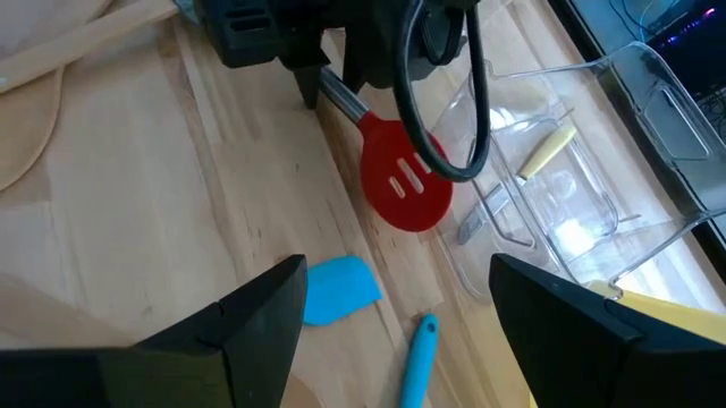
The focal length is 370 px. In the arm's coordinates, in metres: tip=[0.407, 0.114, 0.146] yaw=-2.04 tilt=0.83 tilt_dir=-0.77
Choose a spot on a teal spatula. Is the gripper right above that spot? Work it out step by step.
Teal spatula: pixel (340, 289)
Going straight down, the gripper lands at: (314, 322)
Gap right in the picture ≈ 0.017 m
Gap up in the picture ≈ 0.023 m
Picture right, in the arm's axes = (cos(yaw), sin(yaw)) = (cos(-2.04), sin(-2.04)) = (-0.452, -0.892)
Picture up, in the arm's axes = (-sin(yaw), cos(yaw)) = (0.892, -0.452)
Move = gap right × picture right + gap up × picture up = 0.017 × (-0.452, -0.892) + 0.023 × (0.892, -0.452) = (0.013, -0.026) m
Goal = tip + move = (0.407, 0.114) + (0.013, -0.026) = (0.420, 0.088) m
Length of the move = √(0.013² + (-0.026)²) = 0.029 m
Lined up (within 0.02 m)? 0.029 ≥ 0.02, so no
